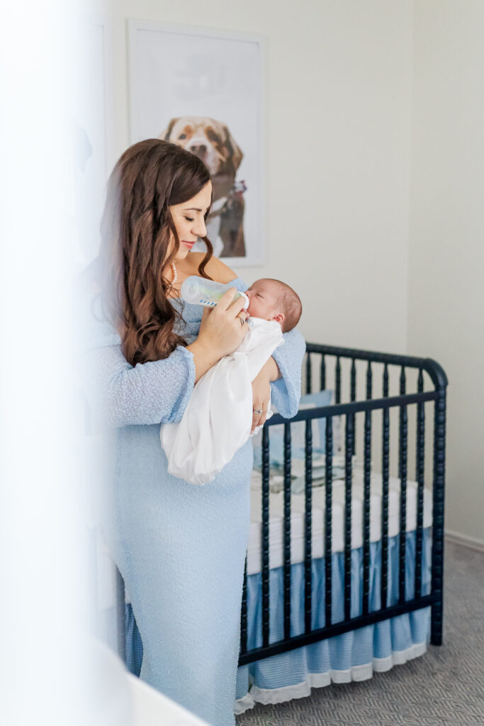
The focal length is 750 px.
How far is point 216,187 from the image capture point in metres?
2.74

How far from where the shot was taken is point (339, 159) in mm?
2992

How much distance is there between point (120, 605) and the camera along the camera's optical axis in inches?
63.4

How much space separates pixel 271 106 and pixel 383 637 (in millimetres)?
1882

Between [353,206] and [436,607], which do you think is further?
[353,206]

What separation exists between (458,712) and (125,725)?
5.95ft

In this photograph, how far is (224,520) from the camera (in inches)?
48.3

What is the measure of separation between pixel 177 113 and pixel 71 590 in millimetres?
2521

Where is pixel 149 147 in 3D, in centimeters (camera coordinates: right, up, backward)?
(-13, 31, -107)

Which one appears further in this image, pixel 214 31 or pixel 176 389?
pixel 214 31

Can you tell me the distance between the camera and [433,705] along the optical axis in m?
1.89

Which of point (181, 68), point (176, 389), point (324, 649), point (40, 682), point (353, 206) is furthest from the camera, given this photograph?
point (353, 206)

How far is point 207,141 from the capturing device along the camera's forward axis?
268 cm

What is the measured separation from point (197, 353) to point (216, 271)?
286 mm

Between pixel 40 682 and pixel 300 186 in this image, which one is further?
pixel 300 186

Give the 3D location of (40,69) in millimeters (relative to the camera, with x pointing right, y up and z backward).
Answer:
(-59, 86, -219)

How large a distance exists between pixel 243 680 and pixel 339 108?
7.00 ft

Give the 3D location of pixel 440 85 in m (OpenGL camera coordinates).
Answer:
(0.79, 1.11, -3.00)

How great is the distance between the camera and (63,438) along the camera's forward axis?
0.79 feet

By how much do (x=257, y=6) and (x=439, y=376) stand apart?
157cm

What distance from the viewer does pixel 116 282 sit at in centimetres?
109

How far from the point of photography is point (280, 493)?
7.04 ft

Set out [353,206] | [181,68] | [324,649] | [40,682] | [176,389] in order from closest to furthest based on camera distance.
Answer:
[40,682]
[176,389]
[324,649]
[181,68]
[353,206]
